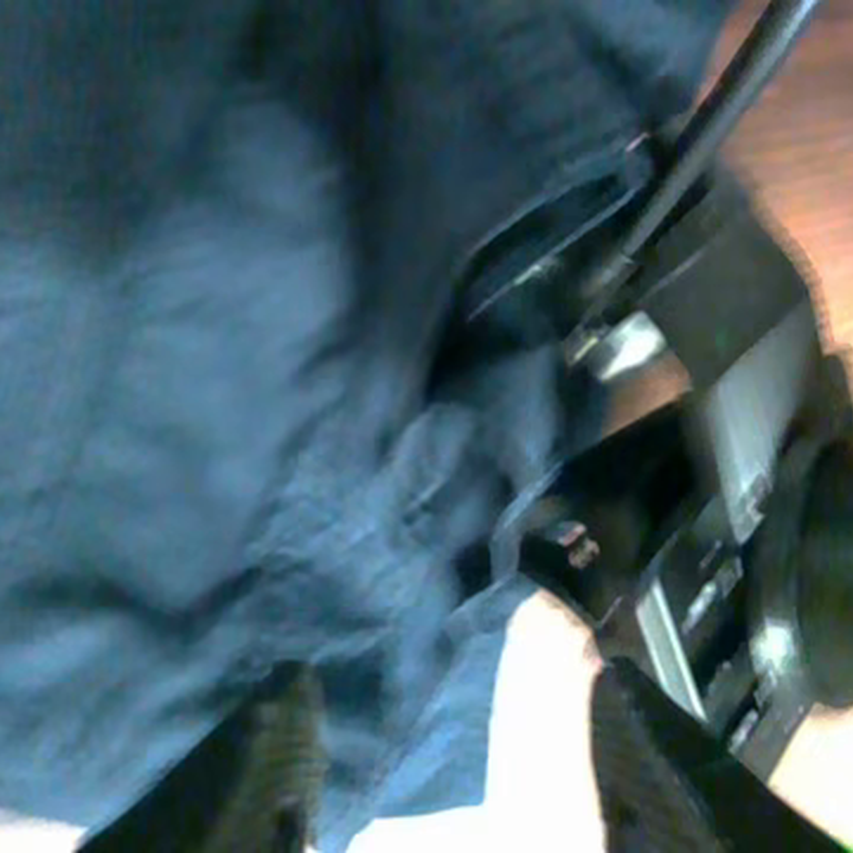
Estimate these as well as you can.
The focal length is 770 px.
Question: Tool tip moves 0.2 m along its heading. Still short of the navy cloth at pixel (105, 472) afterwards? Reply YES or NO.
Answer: NO.

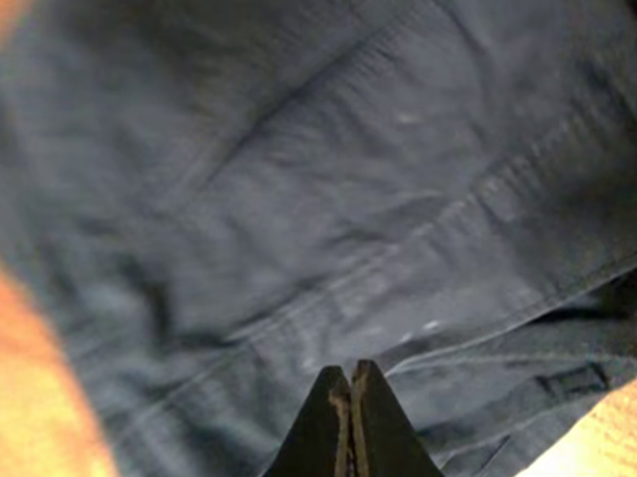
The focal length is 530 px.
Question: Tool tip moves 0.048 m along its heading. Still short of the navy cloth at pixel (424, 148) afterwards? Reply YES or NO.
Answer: YES.

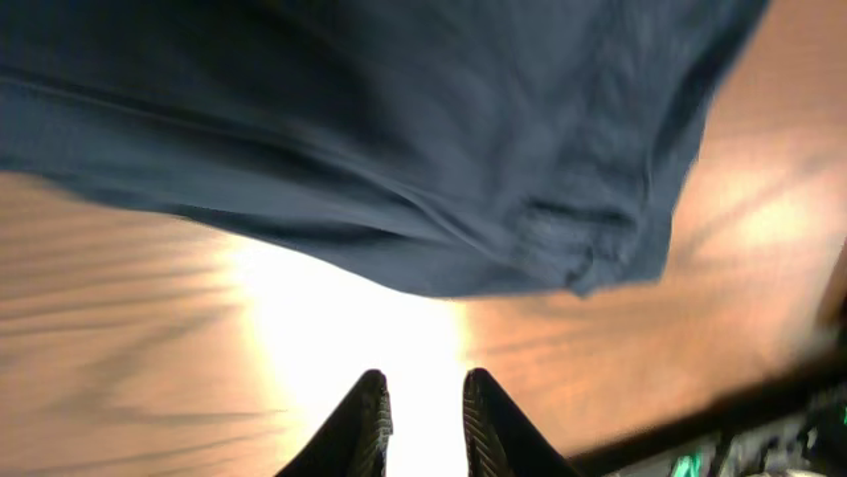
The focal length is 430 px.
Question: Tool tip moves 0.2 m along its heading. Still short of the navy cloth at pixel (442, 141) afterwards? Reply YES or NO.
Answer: NO.

